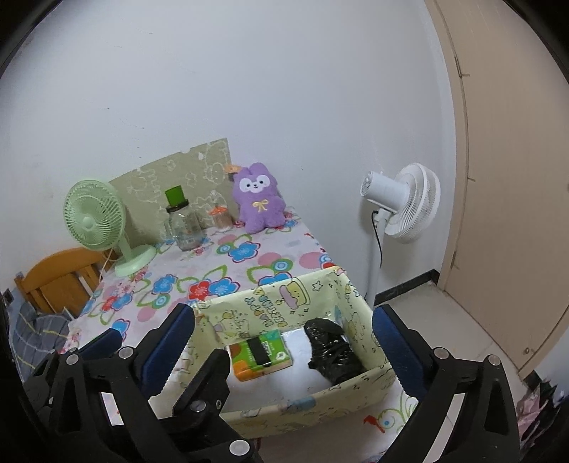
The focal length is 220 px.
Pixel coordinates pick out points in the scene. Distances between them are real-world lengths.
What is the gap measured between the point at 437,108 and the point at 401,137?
31.4 cm

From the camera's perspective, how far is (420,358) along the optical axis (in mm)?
60

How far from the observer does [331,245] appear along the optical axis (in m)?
0.89

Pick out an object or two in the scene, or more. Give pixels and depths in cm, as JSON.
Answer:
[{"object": "green tissue pack", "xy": [261, 354], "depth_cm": 24.5}, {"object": "yellow patterned box", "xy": [270, 306], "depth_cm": 27.0}]

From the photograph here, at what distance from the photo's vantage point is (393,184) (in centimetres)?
62.5

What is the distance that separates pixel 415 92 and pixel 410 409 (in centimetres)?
105.0

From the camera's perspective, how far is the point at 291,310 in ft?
0.91

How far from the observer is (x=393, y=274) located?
1.07 meters

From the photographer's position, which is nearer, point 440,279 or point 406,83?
point 406,83

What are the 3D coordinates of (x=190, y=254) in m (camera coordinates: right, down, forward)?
(-0.264, 0.028, 0.588)

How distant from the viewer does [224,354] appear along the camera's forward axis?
0.11 metres

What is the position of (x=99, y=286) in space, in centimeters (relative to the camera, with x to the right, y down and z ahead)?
(-59.9, 13.8, 52.3)

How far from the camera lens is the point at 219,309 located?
0.26 m

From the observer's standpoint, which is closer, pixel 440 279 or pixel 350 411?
pixel 350 411

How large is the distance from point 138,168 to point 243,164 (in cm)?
36.5

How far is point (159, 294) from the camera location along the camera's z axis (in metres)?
0.45

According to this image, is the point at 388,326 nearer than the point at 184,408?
No

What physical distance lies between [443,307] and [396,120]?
1061 mm
